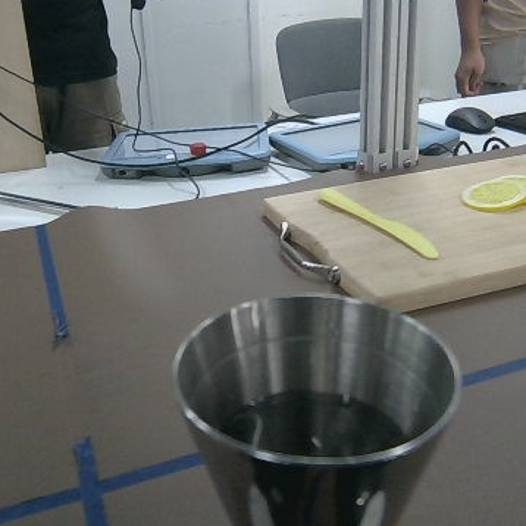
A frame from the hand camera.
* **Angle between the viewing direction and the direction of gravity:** 65 deg
